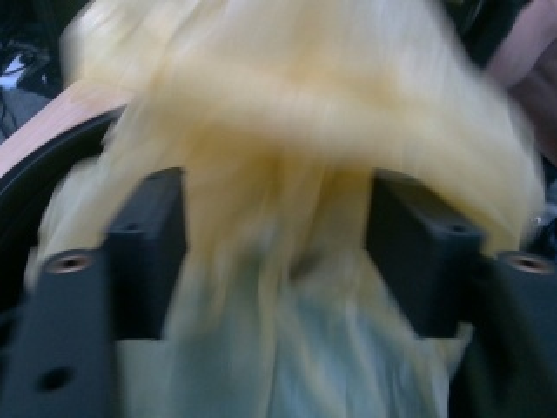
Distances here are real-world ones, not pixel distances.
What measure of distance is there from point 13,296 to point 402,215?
175mm

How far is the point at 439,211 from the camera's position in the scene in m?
0.089

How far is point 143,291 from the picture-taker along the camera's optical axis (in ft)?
0.268

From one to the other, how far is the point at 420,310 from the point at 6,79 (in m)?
1.938

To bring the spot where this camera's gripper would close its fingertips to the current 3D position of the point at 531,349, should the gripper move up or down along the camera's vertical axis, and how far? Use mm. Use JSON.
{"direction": "down", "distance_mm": 25}

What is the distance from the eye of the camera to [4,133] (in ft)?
4.460

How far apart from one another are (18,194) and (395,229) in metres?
0.170

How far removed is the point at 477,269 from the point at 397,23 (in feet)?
0.239

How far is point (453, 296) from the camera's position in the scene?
84mm

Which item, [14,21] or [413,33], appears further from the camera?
[14,21]

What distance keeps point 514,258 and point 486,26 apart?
69mm

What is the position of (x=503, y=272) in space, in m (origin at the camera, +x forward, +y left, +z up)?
(0.074, -0.043, -0.012)

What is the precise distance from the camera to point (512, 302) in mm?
67

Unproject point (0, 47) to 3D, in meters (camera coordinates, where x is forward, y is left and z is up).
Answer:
(1.624, 1.259, 0.731)

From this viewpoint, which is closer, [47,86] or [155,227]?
[155,227]

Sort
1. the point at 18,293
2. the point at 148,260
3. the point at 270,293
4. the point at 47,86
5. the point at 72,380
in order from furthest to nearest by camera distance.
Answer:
the point at 47,86
the point at 18,293
the point at 270,293
the point at 148,260
the point at 72,380

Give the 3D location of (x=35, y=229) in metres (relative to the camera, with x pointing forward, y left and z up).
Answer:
(0.180, 0.121, -0.010)

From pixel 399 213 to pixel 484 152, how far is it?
29 millimetres

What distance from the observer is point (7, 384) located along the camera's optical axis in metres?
0.047

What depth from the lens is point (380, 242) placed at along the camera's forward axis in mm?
108

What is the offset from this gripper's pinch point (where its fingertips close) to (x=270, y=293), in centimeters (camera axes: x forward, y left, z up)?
(3.2, 0.1, -3.6)

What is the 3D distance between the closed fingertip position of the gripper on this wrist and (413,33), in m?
0.061

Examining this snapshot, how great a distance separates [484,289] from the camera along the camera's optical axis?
0.252 ft

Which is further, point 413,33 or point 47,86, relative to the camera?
point 47,86

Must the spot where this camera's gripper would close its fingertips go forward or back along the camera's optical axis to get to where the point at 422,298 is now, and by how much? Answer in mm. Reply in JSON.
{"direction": "back", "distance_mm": 22}

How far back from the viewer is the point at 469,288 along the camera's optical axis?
8.3cm

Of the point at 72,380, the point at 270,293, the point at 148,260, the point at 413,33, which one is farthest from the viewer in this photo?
the point at 270,293
